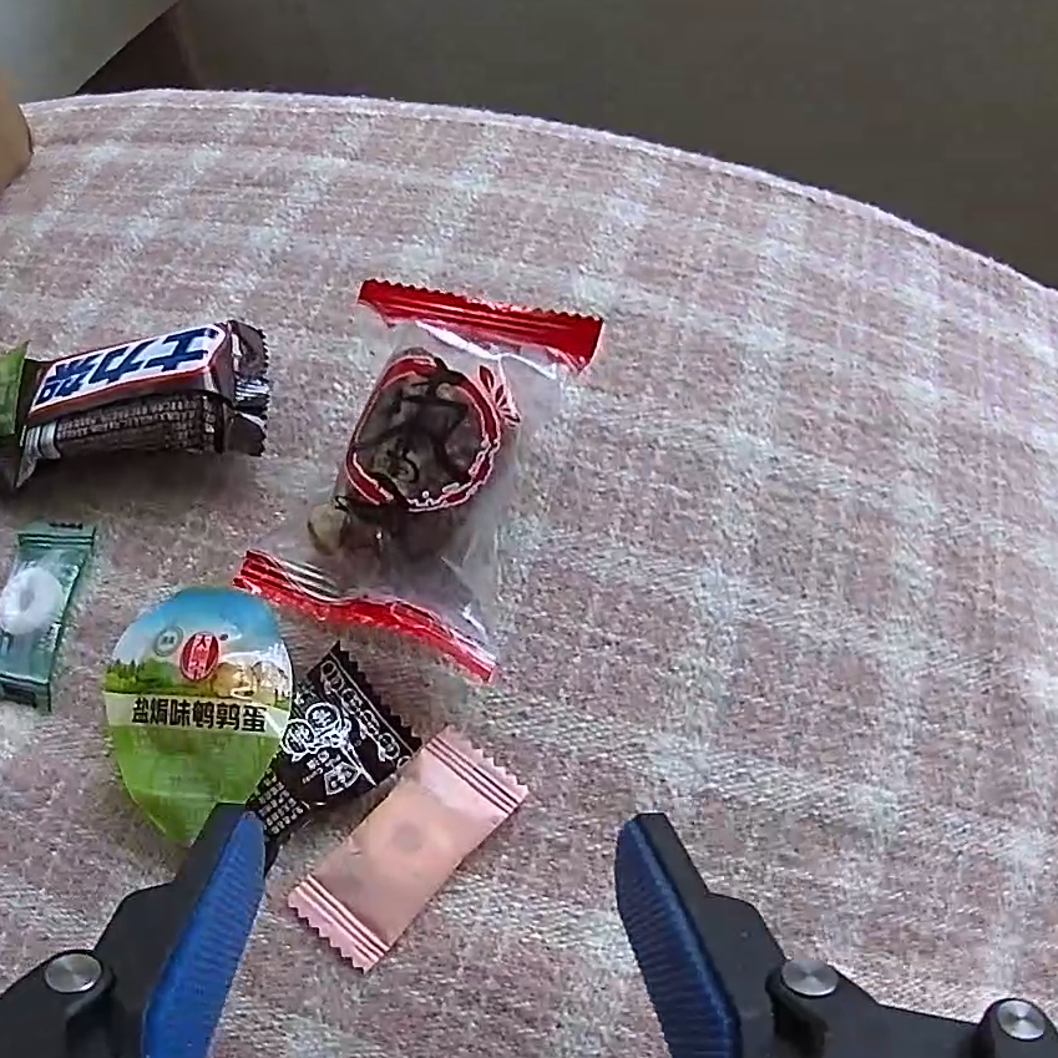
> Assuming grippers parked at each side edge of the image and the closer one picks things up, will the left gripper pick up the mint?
yes
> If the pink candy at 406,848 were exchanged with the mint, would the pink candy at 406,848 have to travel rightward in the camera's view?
no
